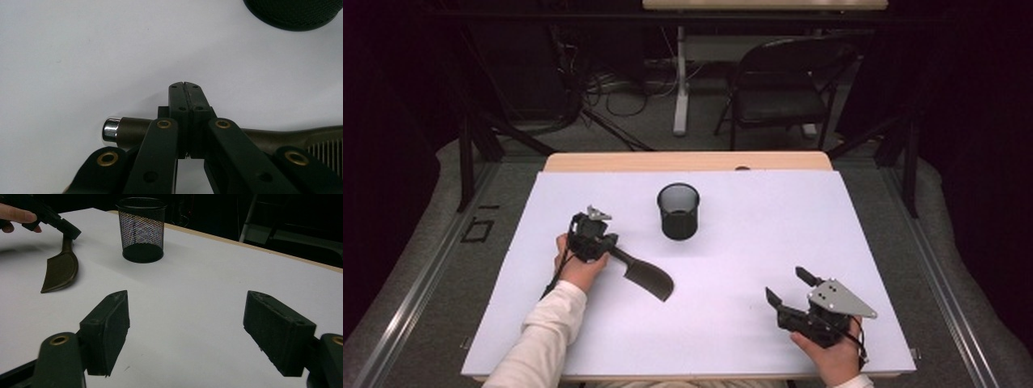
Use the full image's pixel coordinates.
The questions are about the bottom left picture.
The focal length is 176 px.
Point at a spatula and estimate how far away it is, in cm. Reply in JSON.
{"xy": [60, 268], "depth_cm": 28.1}
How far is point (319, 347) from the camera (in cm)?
6.4
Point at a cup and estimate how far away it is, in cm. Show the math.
Position in the image: (143, 230)
Opposite edges: (120, 230), (163, 230)
Apparent span = 163 - 120 = 43 px
Real span ≈ 7.6 cm
Distance from the camera = focal length * real span / apparent span = 176 * 7.6 / 43 = 31.1 cm
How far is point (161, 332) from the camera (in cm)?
20.4
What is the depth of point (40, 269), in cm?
29.1
